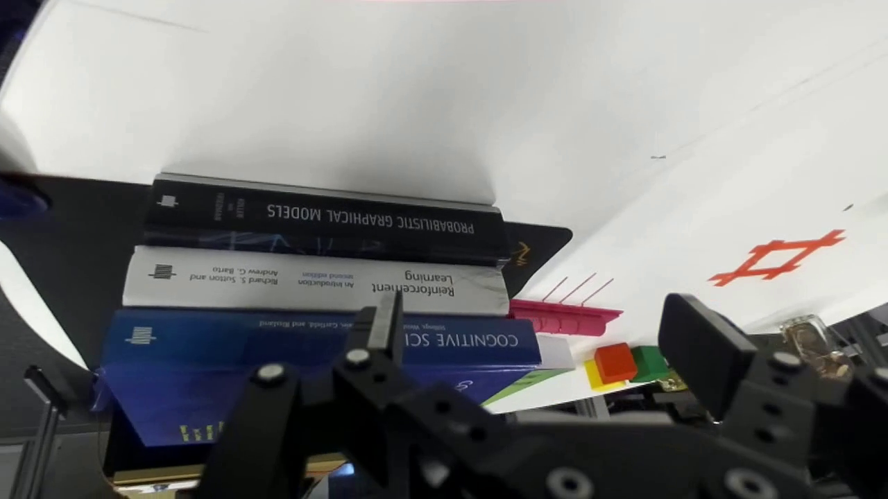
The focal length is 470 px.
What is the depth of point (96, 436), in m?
3.189
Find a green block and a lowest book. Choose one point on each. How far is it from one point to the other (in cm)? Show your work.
Green block: at (646, 354), depth ≈ 80.5 cm
Lowest book: at (217, 213), depth ≈ 28.8 cm
Gap across the image ≈ 52.8 cm
Depth gap = 80.5 - 28.8 = 51.7 cm
Distance = √(gap across the image² + depth gap²) = √(52.8² + 51.7²) = 73.9 cm
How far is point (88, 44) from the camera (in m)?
0.219
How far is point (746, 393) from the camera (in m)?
0.095
